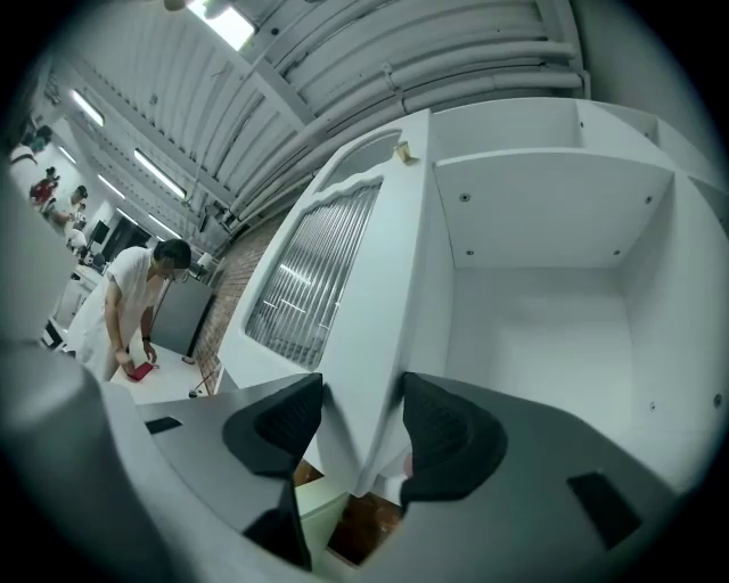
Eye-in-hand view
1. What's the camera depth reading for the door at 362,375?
around 0.111 m
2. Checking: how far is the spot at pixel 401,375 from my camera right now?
around 0.110 m
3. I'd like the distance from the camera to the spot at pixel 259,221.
around 2.178 m
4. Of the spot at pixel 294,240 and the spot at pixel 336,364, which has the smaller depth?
the spot at pixel 336,364
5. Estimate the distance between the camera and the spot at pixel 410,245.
around 0.127 m
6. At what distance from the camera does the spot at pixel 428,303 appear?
around 0.132 m
